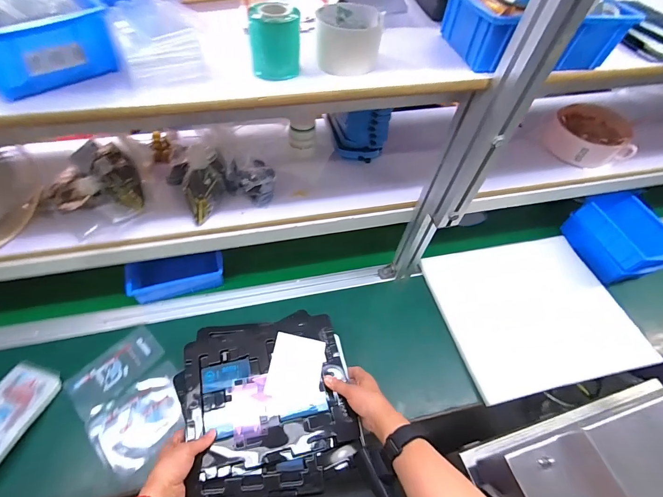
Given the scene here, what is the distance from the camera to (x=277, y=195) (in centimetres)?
65.8

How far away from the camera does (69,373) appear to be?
616 mm

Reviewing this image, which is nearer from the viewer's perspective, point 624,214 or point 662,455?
point 662,455

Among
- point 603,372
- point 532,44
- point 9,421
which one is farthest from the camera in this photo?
point 603,372

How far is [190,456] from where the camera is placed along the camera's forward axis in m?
0.48

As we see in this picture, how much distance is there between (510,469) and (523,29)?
0.59 m

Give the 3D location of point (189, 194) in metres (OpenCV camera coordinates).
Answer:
(-0.244, -0.091, 0.553)

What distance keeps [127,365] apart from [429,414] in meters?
0.60

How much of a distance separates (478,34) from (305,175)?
373 mm

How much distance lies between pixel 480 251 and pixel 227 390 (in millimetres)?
862

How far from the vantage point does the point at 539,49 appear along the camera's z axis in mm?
374

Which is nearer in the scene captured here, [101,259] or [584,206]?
[101,259]

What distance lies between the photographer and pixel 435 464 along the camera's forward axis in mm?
453

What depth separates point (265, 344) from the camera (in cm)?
61.8

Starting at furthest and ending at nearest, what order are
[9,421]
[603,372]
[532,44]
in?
[603,372]
[9,421]
[532,44]

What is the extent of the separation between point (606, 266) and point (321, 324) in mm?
727

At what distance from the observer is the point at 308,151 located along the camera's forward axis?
0.71 meters

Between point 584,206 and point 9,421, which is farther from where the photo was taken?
point 584,206

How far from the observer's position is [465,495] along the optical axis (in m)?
0.41

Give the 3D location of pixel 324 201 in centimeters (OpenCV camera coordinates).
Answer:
(-1.8, -10.0, 71.7)

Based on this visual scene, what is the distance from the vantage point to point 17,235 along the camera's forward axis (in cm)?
51.5

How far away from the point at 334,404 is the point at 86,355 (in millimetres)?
495

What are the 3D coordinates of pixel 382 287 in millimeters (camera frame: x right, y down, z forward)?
(120, 95, 829)
